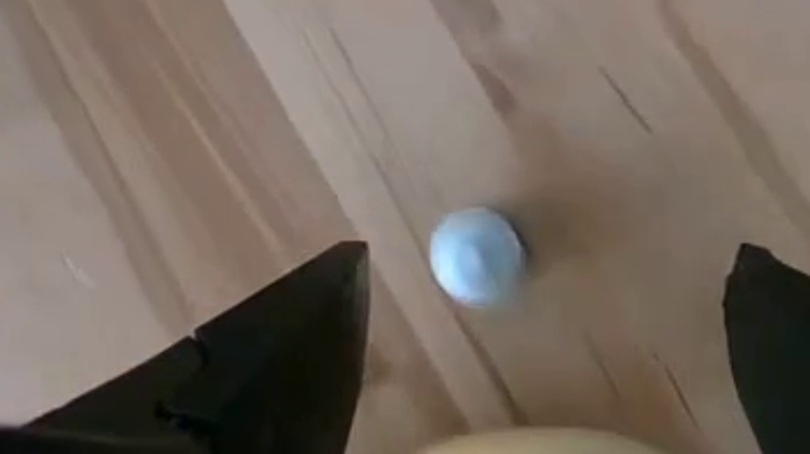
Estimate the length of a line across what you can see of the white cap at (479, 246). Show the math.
Real size ≈ 2.1 cm
Edges: (479, 207), (479, 306)
Size in the image = 306 − 207 = 99 px
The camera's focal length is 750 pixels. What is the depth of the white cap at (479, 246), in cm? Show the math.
Distance = focal length × real size ÷ size in the image = 750 × 2.1 ÷ 99 = 15.9 cm
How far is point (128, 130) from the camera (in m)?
0.188
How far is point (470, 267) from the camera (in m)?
0.146
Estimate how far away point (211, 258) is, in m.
0.184
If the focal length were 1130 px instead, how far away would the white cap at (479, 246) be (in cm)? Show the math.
Distance = focal length × real size ÷ size in the image = 1130 × 2.1 ÷ 99 = 24.0 cm
